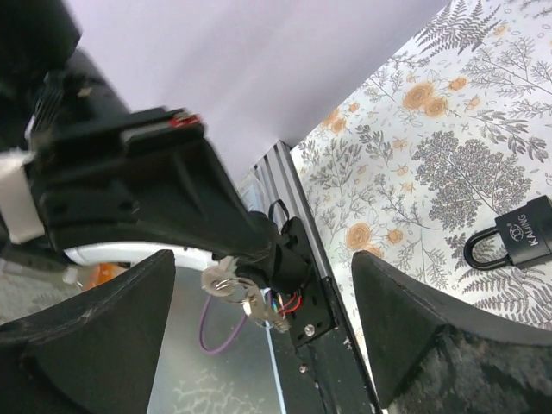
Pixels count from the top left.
How far is the black padlock near 530,235 from the spot at 145,122?
(A) 22.4 cm
(B) 33.5 cm
(B)
How far is the spot at 492,334 from the spot at 106,300?
(A) 38.6 cm
(B) 17.9 cm
(C) 3.9 cm
(D) 8.3 cm
(D)
How far is the spot at 337,317 from the spot at 535,394?
(A) 22.3 cm
(B) 11.3 cm
(C) 43.9 cm
(C)
How far is the spot at 78,322 from the spot at 260,122?
(A) 32.7 cm
(B) 22.8 cm
(C) 46.8 cm
(D) 67.1 cm
(D)
Depth of the black padlock near 530,235 from the viewer?
(A) 33.6 cm
(B) 57.6 cm
(A)
Depth of the spot at 106,300 from the viewer?
(A) 9.0 cm
(B) 13.6 cm
(C) 5.9 cm
(D) 20.6 cm
(A)
Say which is more distant from the camera: the spot at 260,122 or the spot at 145,122.
(A) the spot at 145,122
(B) the spot at 260,122
(B)
